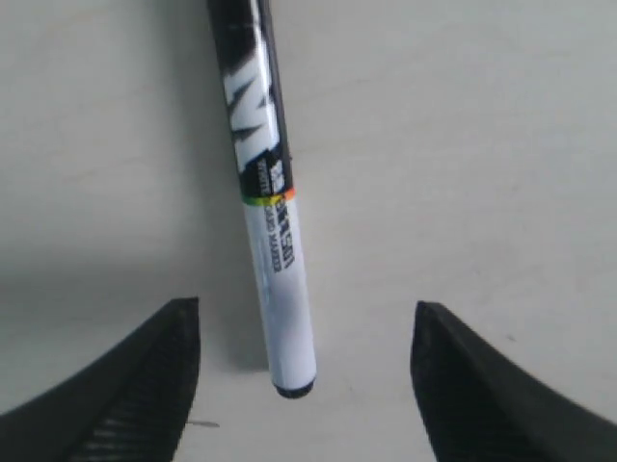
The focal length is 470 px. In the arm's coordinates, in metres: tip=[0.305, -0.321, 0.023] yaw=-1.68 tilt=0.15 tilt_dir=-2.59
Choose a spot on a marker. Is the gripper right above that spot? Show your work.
Marker: pixel (277, 270)
Going straight down, the gripper lands at: (305, 284)
Offset right in the picture ≈ -0.008 m
Offset up in the picture ≈ 0.006 m
Picture right, in the arm's axes = (cos(yaw), sin(yaw)) = (cos(-1.68), sin(-1.68)) = (-0.109, -0.994)
Picture up, in the arm's axes = (-sin(yaw), cos(yaw)) = (0.994, -0.109)
Move = offset right · picture right + offset up · picture up = -0.008 · (-0.109, -0.994) + 0.006 · (0.994, -0.109) = (0.007, 0.007) m
New position = tip + move = (0.305, -0.321) + (0.007, 0.007) = (0.312, -0.314) m
Length of the move = √(0.007² + 0.007²) = 0.010 m
Lined up (within 0.02 m)? 0.010 < 0.02, so yes
